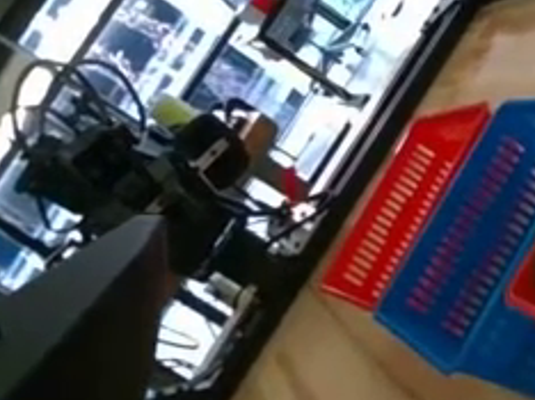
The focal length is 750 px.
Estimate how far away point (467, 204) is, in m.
0.457
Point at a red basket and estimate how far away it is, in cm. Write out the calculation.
Location: (440, 140)
Endpoints: (344, 297), (456, 111)
Apparent size = √((456 − 344)² + (297 − 111)²) = 217 px
True size ≈ 16.0 cm
Distance = focal length × true size ÷ apparent size = 750 × 16.0 ÷ 217 = 55.3 cm
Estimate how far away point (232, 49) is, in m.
3.447
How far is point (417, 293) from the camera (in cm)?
44.4
